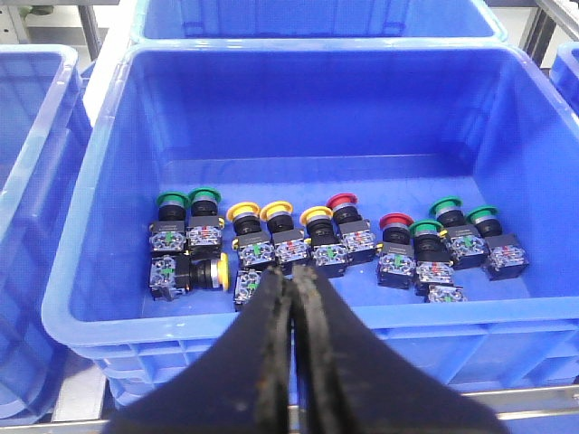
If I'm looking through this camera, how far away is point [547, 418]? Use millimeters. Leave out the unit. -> 375
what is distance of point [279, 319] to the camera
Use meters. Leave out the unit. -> 0.090
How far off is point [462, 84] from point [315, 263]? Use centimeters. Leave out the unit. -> 27.2
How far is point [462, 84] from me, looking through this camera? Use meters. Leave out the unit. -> 0.519
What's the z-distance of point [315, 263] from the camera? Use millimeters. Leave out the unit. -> 457
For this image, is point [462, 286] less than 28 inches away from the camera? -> yes
